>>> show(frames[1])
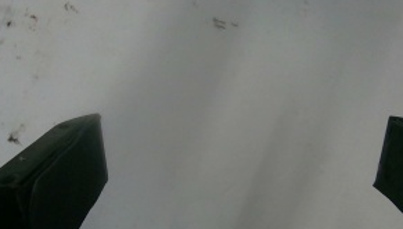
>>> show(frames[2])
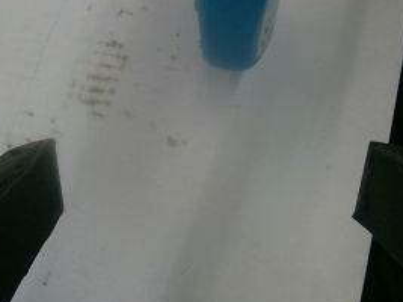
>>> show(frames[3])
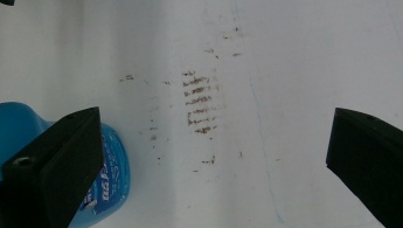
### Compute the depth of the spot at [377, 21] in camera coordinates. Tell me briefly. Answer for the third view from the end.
Maybe 6.9 inches.

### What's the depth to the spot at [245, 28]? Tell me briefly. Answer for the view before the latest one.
8.0 inches from the camera.

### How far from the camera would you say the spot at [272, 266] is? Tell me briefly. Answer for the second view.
It's about 9.5 inches away.

